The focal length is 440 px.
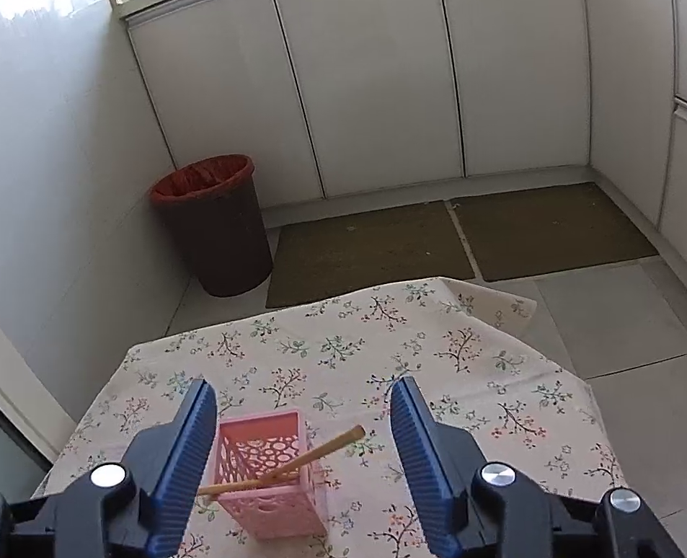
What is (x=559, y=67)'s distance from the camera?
3.265 ft

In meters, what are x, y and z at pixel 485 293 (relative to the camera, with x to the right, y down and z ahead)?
(0.201, 0.020, 0.607)

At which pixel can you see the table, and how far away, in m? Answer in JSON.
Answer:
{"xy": [456, 352], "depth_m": 0.487}

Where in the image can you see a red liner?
(205, 179)

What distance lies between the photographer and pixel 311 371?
0.499 meters

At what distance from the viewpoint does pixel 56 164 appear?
0.683 m

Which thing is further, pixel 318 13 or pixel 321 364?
pixel 318 13

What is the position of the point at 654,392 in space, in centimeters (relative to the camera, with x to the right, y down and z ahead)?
(57.0, 20.1, 64.2)

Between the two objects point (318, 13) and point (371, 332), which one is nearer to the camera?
point (371, 332)

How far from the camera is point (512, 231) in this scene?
110.8 cm

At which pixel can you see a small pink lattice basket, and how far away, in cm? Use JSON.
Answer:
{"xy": [272, 483], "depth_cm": 31.1}

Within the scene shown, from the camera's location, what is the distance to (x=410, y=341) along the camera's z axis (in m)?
0.510

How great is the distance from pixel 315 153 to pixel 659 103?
891 millimetres

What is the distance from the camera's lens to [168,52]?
0.986 metres

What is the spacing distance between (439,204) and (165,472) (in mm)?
1269

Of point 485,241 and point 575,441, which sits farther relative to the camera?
point 485,241

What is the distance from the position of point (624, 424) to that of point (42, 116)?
1164 mm

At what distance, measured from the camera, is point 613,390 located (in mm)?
675

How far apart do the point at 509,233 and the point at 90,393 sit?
3.405 feet

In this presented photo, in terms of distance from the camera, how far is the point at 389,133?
1.139m
